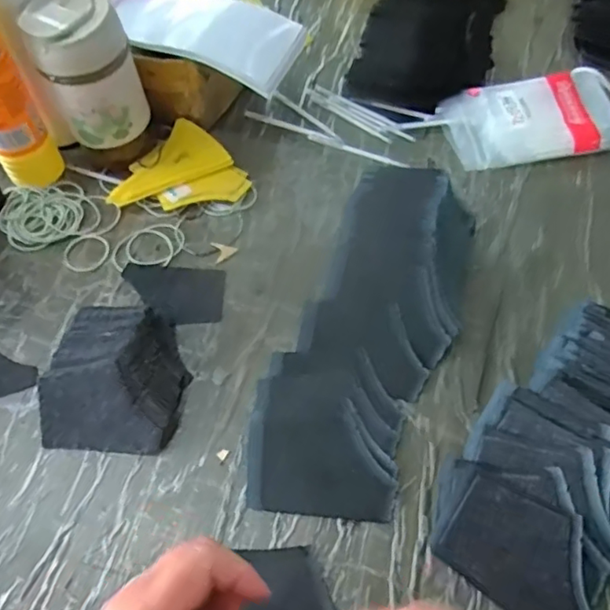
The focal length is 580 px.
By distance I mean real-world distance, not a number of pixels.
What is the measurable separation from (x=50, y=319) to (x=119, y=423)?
0.442ft

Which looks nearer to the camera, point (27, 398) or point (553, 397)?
point (553, 397)

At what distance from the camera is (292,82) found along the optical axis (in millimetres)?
659

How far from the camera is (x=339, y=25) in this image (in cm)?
71.4

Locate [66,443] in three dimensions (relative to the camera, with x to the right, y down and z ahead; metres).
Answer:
(-0.178, 0.103, 0.430)

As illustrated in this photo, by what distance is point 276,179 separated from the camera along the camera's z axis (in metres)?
0.58

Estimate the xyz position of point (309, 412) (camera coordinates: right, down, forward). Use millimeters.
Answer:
(3, 81, 438)

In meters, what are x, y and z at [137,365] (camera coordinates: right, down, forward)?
(-0.127, 0.046, 0.439)

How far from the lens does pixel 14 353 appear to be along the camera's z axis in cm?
47.9

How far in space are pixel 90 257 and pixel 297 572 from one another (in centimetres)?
33.0

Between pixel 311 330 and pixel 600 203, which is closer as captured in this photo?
pixel 311 330

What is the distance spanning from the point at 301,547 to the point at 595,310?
0.910 ft

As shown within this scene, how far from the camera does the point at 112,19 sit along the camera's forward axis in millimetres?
487

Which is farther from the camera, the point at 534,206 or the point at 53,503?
the point at 534,206

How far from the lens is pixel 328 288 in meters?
0.50

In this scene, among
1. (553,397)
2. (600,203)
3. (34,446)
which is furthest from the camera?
(600,203)

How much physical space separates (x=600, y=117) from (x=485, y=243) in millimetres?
189

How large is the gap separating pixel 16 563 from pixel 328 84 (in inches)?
21.58

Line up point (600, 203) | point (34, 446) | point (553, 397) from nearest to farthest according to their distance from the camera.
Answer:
point (553, 397) < point (34, 446) < point (600, 203)

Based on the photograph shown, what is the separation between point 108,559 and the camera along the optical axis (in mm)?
390

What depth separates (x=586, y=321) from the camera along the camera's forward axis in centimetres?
42.9

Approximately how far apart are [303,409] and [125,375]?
136 mm

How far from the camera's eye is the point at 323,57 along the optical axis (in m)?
0.69
